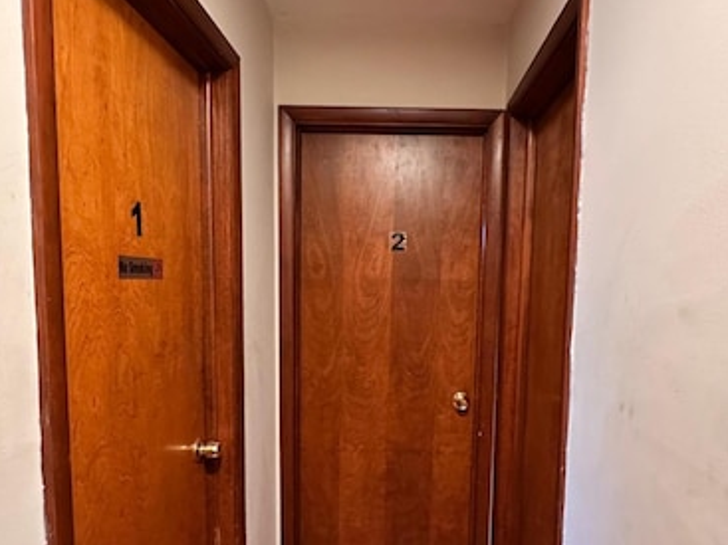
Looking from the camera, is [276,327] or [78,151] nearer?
[78,151]

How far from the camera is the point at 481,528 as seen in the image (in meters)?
2.19

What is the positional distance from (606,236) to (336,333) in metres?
1.38

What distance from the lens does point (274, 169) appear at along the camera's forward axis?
220 cm

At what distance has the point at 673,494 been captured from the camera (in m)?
0.74

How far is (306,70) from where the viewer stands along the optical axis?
225 cm

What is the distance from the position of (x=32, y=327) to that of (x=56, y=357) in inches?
2.3

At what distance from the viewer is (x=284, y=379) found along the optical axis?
2.22m

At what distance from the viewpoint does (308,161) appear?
2.32 metres

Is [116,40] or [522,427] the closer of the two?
[116,40]

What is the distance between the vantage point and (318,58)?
2.25 metres

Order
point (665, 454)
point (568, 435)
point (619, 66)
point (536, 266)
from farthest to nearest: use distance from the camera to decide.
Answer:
point (536, 266) → point (568, 435) → point (619, 66) → point (665, 454)

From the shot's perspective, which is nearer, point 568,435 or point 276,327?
point 568,435

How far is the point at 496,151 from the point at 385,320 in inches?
30.0

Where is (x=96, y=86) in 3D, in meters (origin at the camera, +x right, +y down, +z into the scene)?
(-0.49, -0.34, 1.14)

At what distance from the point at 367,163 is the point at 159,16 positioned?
3.46ft

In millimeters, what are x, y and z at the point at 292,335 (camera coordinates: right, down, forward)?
(-268, 251, 2225)

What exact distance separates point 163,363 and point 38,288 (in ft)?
1.90

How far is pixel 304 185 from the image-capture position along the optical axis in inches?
91.1

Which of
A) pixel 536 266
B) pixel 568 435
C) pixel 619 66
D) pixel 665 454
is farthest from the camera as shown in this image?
pixel 536 266

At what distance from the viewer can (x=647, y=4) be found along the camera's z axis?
923mm

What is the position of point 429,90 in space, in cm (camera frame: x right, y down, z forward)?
(25, -67, 222)

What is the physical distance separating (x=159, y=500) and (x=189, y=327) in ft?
1.44
